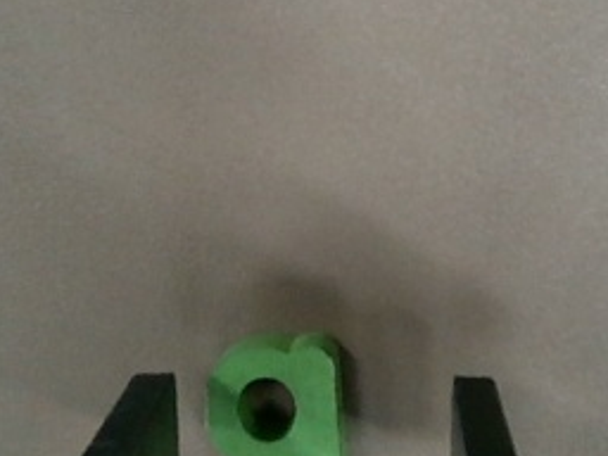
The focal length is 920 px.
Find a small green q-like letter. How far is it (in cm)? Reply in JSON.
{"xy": [274, 390], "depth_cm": 16.5}
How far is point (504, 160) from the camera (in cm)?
16.1
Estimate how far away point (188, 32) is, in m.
0.160
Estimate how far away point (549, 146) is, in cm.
16.0
